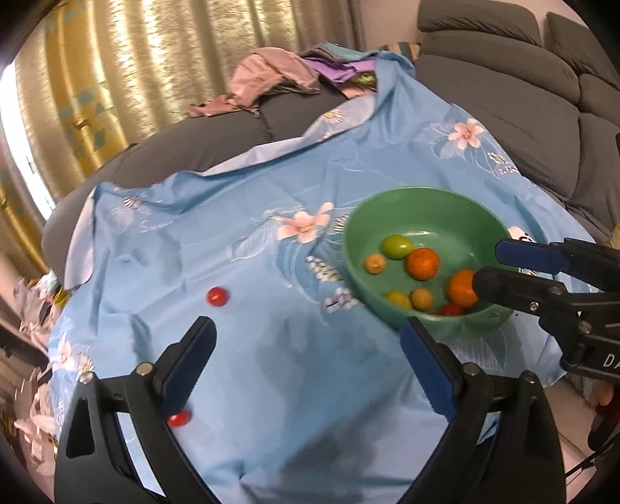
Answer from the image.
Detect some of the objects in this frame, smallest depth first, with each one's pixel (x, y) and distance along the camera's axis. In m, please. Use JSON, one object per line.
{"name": "red cherry tomato", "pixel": [180, 419], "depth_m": 0.182}
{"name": "red cherry tomato", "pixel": [450, 309], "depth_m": 0.222}
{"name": "orange tangerine", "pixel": [460, 291], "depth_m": 0.222}
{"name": "small yellow-brown fruit", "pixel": [421, 299], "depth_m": 0.235}
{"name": "green lime", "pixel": [399, 298], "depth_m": 0.236}
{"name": "orange tangerine", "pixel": [422, 264], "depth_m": 0.259}
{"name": "green bowl", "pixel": [464, 234], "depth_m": 0.280}
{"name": "small yellow-brown fruit", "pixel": [375, 263], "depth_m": 0.288}
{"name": "green lime", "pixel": [395, 246], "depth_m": 0.295}
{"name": "red cherry tomato", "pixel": [216, 296], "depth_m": 0.298}
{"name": "pink cloth", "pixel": [269, 70], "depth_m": 0.497}
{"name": "purple cloth", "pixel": [335, 72], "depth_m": 0.544}
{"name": "pink cloth", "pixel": [350, 89], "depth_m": 0.612}

